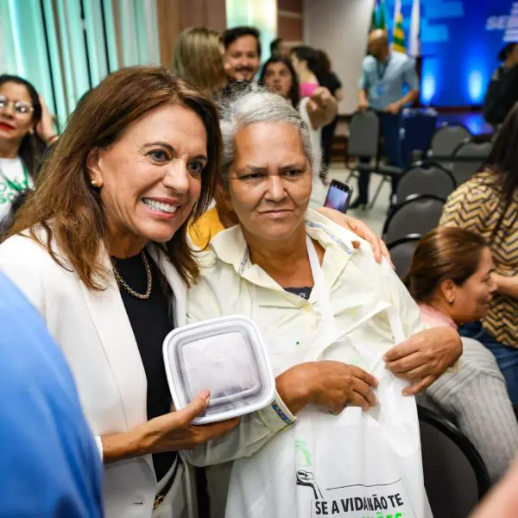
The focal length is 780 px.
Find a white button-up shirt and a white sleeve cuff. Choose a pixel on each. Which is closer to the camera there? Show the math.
White button-up shirt: at (291, 321), depth: about 132.5 cm
White sleeve cuff: at (276, 415), depth: about 119.0 cm
Comparison: 119.0 < 132.5
Answer: white sleeve cuff
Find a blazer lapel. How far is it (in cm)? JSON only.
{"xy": [119, 349], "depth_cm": 114.0}
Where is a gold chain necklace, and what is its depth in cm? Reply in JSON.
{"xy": [132, 290], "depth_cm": 123.3}
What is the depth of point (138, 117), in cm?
116.4
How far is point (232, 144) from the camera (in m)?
1.36
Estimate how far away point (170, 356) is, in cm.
114.7
